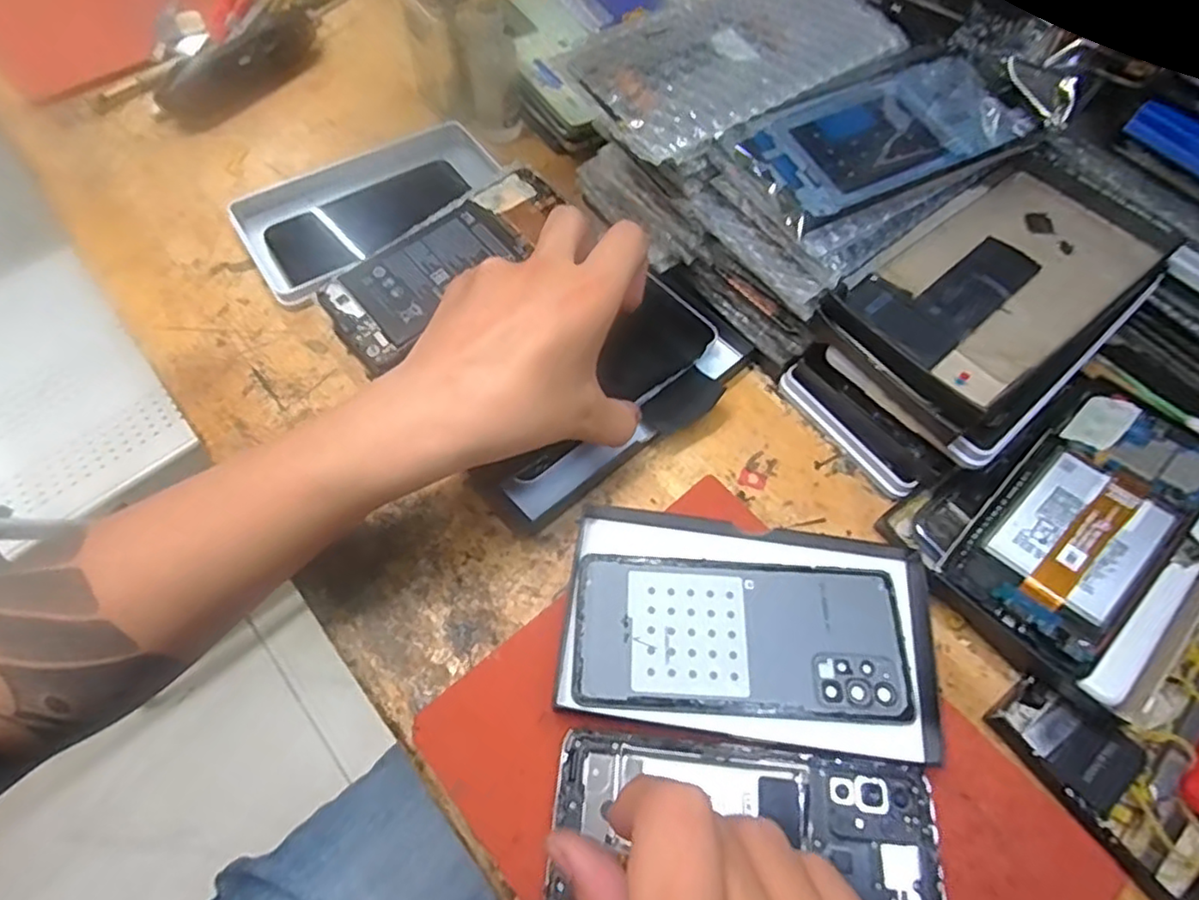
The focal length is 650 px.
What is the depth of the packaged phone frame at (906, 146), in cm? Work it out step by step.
Endpoints: (755, 186), (1012, 84)
Actual size ≈ 14.5 cm
Size in pixels = √((1012 − 755)² + (186 − 84)²) = 277 px
Distance = focal length × actual size / size in pixels = 650 × 14.5 / 277 = 34.0 cm
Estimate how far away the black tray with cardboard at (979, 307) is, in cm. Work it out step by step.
Endpoints: (898, 379), (1090, 187)
Actual size ≈ 14.7 cm
Size in pixels = √((1090 − 898)² + (379 − 187)²) = 272 px
Distance = focal length × actual size / size in pixels = 650 × 14.7 / 272 = 35.1 cm
